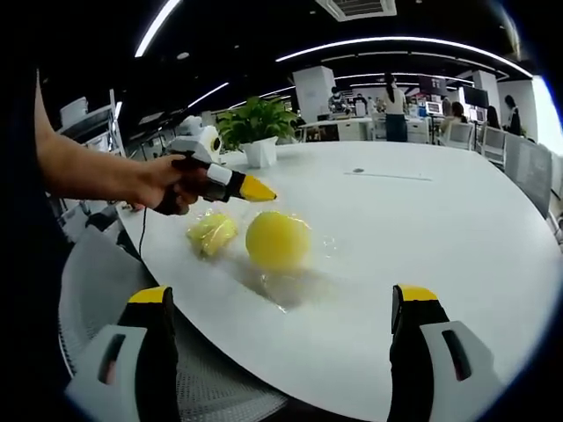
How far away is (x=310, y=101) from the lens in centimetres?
514.1

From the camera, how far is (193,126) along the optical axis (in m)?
0.245

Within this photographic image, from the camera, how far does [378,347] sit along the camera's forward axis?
13.2 centimetres

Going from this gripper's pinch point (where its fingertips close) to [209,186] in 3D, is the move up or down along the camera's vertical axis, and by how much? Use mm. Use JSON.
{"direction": "up", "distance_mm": 85}

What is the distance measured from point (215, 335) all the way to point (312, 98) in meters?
6.153

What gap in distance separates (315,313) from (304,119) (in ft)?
20.100

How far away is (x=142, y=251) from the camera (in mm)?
390

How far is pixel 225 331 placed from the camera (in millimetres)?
186

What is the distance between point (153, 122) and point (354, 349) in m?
7.279

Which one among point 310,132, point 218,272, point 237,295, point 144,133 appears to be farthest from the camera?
point 144,133

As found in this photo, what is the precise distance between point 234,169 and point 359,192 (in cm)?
69.4

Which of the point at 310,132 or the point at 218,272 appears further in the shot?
the point at 310,132

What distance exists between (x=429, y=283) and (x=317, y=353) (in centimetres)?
17.1

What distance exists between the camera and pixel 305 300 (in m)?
0.214

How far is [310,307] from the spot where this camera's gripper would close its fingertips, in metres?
0.104

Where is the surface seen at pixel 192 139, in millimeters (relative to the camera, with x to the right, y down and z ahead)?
(-135, -102, 239)

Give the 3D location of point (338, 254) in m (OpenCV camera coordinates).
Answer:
(0.086, 0.073, 0.275)

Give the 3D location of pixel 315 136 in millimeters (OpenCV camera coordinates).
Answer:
(750, -1649, 4046)

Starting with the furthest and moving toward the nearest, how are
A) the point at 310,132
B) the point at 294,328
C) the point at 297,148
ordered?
the point at 310,132 → the point at 297,148 → the point at 294,328

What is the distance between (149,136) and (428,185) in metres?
7.224

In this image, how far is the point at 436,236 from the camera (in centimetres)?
24.1

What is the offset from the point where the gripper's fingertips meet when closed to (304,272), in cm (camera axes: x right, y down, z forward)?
(2.0, 4.0, 13.0)

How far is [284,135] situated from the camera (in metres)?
0.795

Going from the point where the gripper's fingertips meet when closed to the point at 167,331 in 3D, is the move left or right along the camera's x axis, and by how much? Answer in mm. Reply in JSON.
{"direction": "left", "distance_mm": 64}

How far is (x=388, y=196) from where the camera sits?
0.396 meters

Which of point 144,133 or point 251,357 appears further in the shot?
point 144,133
